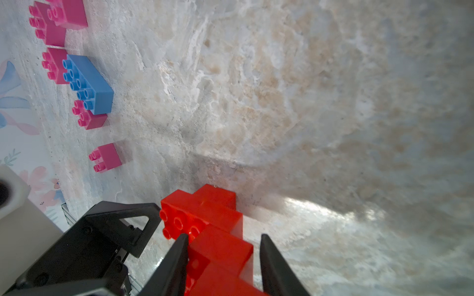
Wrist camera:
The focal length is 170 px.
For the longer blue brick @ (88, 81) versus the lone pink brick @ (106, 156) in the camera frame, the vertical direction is up.
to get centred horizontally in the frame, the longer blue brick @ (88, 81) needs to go right.
